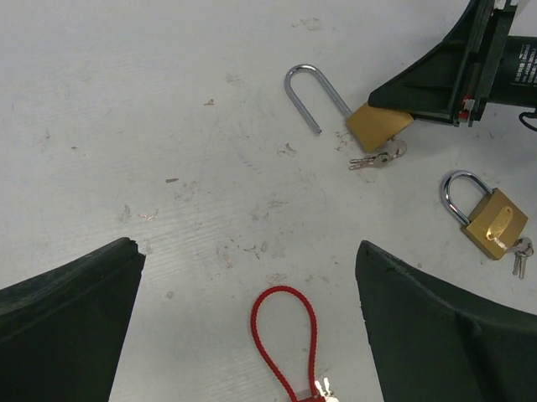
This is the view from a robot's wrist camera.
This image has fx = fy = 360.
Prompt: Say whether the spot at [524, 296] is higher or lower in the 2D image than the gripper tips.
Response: In the 2D image, the spot at [524, 296] appears lower than the gripper tips.

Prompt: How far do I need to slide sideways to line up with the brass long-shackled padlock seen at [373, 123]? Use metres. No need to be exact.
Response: My estimate is 0.12 metres right.

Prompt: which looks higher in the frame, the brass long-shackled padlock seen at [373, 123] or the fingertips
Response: In the frame, the brass long-shackled padlock seen at [373, 123] appears higher than the fingertips.

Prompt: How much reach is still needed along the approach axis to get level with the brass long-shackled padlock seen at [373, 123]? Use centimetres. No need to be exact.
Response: Approx. 22 centimetres.

